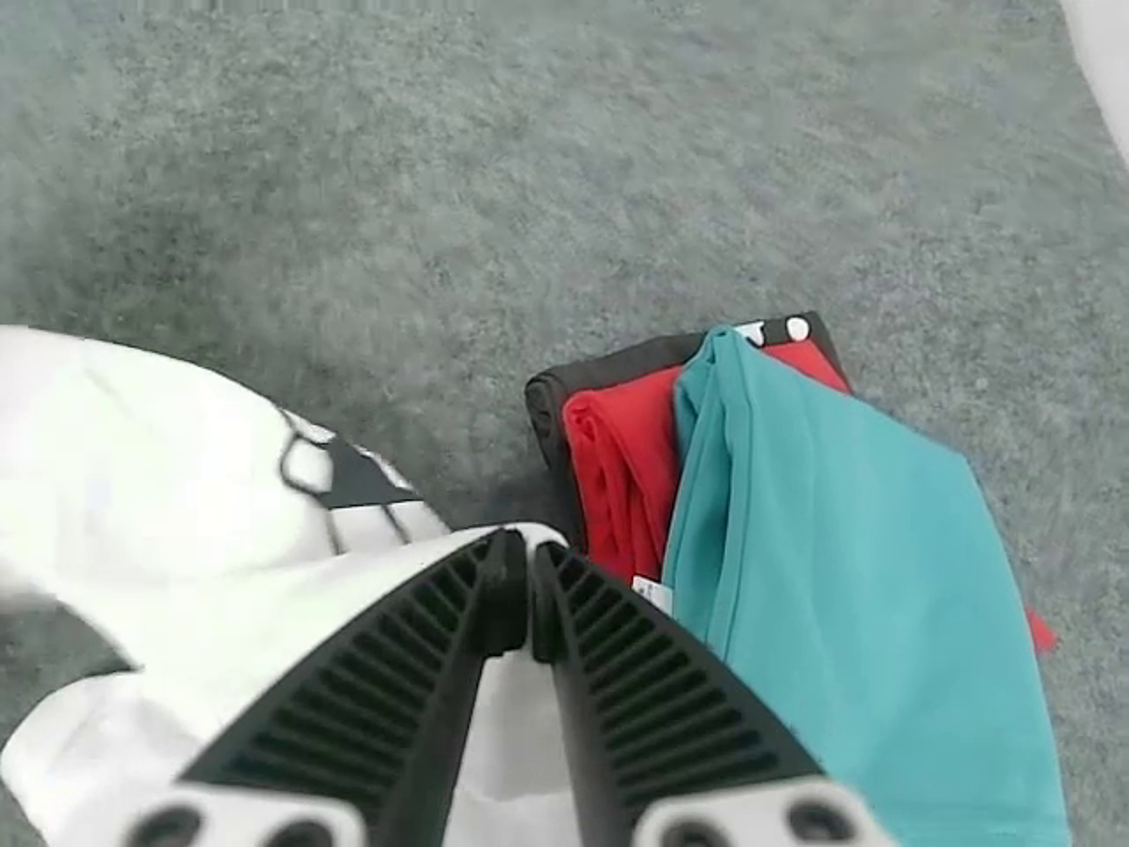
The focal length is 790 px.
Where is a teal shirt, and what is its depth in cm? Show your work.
Pixel: (837, 563)
Edge pixels: (675, 392), (1059, 780)
Size in pixels = sqrt((1059 - 675)**2 + (780 - 392)**2) = 546 px
Real size ~ 18.1 cm
Depth = focal length * real size / size in pixels = 790 * 18.1 / 546 = 26.2 cm
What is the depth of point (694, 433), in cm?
27.7
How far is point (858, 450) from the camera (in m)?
0.300
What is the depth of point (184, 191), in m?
0.340
